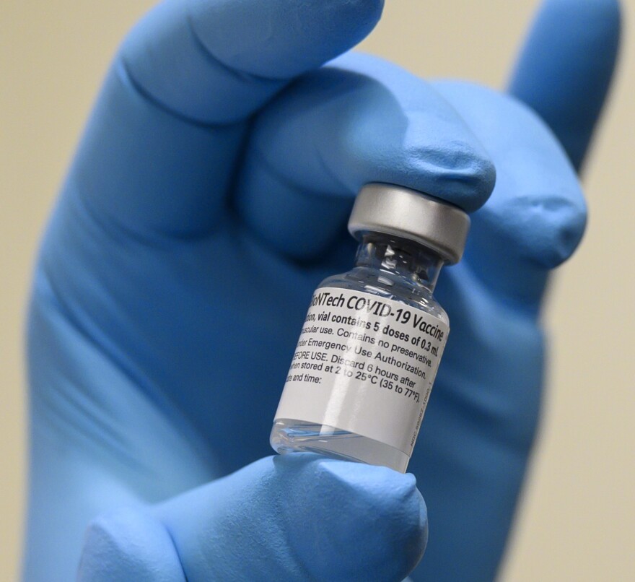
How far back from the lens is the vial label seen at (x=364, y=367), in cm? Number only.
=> 14.4
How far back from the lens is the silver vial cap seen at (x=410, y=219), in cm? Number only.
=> 14.8
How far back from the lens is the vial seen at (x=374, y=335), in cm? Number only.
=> 14.4
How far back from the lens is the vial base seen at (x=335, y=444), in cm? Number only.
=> 14.7
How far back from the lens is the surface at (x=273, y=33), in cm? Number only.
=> 16.0
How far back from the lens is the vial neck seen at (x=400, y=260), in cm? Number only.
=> 15.3
